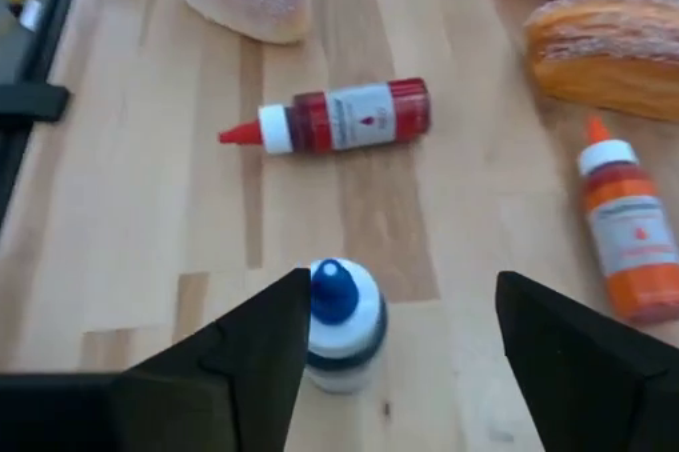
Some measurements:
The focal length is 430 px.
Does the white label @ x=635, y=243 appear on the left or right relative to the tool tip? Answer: Looks like right.
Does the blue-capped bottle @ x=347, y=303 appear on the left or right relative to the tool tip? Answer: Looks like left.
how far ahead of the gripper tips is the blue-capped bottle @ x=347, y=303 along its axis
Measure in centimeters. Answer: Close to 1.1 centimeters.
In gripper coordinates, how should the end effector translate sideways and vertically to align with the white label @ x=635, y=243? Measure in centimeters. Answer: Move 11.9 centimeters to the right and 2.9 centimeters down.
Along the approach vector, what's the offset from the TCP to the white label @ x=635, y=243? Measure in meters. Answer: It's 0.092 meters.
